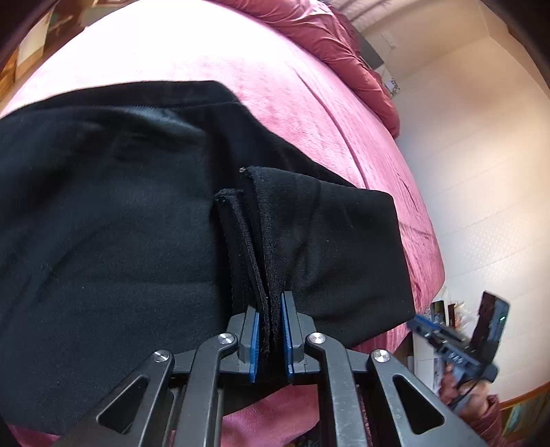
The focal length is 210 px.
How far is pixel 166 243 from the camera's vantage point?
0.123m

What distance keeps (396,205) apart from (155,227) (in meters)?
0.587

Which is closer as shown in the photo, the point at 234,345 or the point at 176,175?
the point at 234,345

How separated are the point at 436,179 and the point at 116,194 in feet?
7.324

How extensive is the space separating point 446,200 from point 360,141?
1658 mm

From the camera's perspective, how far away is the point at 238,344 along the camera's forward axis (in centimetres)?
7.8

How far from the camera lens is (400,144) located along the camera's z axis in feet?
5.789

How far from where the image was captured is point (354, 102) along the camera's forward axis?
76.0 centimetres

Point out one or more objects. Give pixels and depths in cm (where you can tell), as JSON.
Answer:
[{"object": "pink bed", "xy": [292, 86], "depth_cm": 34.3}, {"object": "white wall", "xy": [481, 154]}]

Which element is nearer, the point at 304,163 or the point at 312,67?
the point at 304,163

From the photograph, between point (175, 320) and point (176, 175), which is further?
point (176, 175)

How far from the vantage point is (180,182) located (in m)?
0.141

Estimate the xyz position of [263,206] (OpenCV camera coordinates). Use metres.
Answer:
(-0.004, -0.020, 0.127)

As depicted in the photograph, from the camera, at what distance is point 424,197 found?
1587 millimetres

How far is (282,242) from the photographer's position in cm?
13.3

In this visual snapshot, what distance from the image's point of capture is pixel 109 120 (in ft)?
0.342

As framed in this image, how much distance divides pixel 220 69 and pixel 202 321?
0.316 meters

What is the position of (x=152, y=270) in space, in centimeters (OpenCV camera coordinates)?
(-7.2, 1.9, 11.4)
